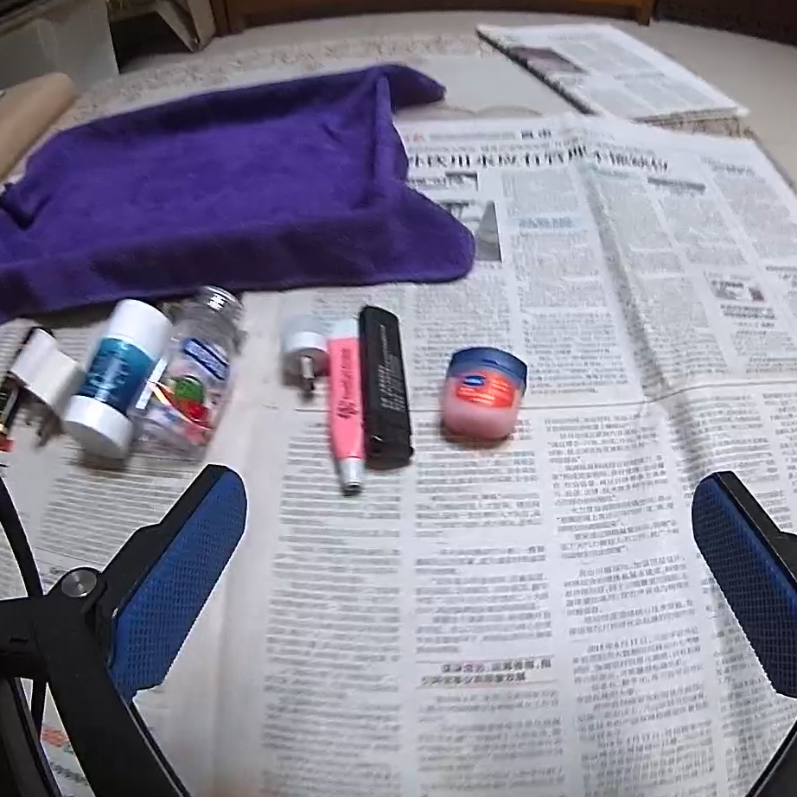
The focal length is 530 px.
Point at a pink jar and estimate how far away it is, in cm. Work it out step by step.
Pixel: (484, 388)
Endpoints: (476, 437), (492, 349)
Span in the image = sqrt((492 - 476)^2 + (437 - 349)^2) = 89 px
True span: about 4.0 cm
Distance from the camera = focal length * true span / span in the image = 530 * 4.0 / 89 = 23.8 cm
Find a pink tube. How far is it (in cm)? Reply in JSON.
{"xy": [345, 357], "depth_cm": 24.7}
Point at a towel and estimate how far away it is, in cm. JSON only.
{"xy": [277, 185], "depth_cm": 35.1}
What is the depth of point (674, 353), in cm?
25.9
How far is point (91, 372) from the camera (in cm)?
20.8
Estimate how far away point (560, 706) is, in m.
0.157
